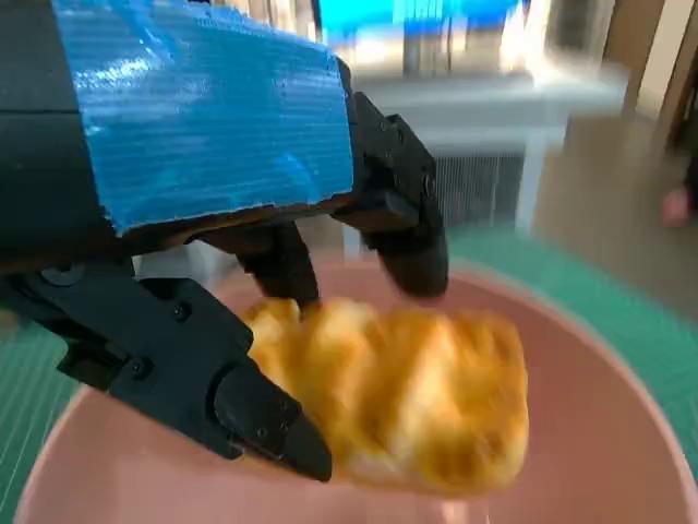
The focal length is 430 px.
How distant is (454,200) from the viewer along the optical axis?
1237mm

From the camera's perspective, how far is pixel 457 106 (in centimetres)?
100.5

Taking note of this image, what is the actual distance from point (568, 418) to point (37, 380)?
33.9 cm

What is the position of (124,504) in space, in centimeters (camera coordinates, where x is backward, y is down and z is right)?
(-15.3, 8.7, -8.1)

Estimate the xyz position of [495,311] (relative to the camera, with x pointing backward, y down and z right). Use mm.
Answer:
(-209, 23, 73)

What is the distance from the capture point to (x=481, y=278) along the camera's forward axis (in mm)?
216

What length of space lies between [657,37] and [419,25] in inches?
134.33

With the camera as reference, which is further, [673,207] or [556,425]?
[673,207]

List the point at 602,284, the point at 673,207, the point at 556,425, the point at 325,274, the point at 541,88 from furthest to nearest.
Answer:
1. the point at 673,207
2. the point at 541,88
3. the point at 602,284
4. the point at 325,274
5. the point at 556,425

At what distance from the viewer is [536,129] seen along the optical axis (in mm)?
1008

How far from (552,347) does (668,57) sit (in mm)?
4184

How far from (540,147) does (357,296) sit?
97.2 centimetres

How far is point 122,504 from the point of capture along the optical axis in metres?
0.153

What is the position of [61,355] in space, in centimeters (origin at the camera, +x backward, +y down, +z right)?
(-32.5, 7.0, -22.0)

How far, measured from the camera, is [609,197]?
2.398m

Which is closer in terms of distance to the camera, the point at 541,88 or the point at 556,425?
the point at 556,425

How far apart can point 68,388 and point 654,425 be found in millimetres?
335

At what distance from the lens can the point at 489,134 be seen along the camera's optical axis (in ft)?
3.362

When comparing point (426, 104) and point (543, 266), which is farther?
point (426, 104)

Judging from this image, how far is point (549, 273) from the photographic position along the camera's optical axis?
39.0 cm

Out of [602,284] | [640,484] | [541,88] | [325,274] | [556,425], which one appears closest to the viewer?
[640,484]

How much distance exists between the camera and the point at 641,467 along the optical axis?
137 mm

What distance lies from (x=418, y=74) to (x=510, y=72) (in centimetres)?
25.0
